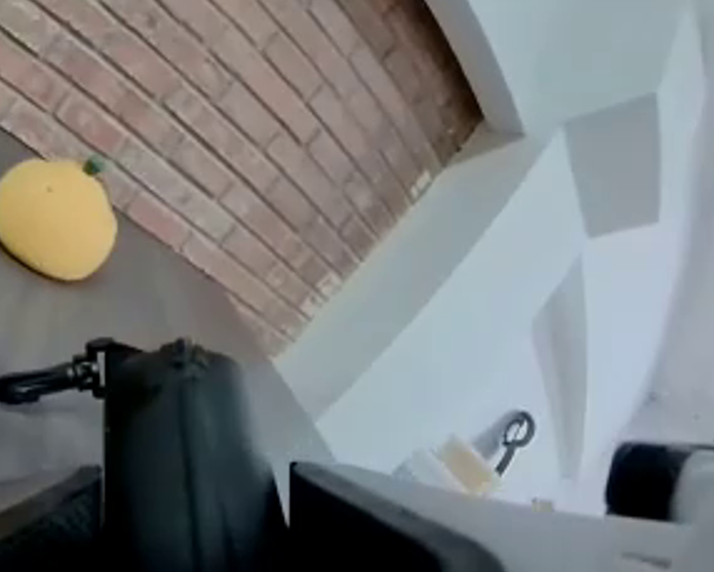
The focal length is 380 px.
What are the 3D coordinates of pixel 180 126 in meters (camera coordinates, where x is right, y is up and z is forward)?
(-0.259, 0.258, 0.517)

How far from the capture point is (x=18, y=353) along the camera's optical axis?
12.9 cm

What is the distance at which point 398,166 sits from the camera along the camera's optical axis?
2.701ft

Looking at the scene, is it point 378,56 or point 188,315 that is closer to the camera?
point 188,315

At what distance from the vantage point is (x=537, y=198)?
82.7 centimetres

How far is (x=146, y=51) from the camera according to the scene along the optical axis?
436 millimetres

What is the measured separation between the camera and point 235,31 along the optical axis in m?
0.507

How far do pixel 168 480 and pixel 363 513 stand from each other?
0.051 meters

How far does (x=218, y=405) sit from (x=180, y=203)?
55.4 centimetres

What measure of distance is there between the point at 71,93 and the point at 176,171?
205 mm

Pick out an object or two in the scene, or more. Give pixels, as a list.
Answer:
- black glasses case (171, 433)
- small clip (48, 380)

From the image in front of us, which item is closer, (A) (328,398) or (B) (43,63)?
(B) (43,63)

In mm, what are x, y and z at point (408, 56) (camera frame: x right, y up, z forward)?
(127, 450, 722)

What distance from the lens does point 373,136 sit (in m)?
0.750

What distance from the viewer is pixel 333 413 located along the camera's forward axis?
2.419 ft

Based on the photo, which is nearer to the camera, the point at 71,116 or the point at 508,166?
the point at 71,116

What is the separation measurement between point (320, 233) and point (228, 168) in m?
0.244

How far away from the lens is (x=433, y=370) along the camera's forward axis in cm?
86.6
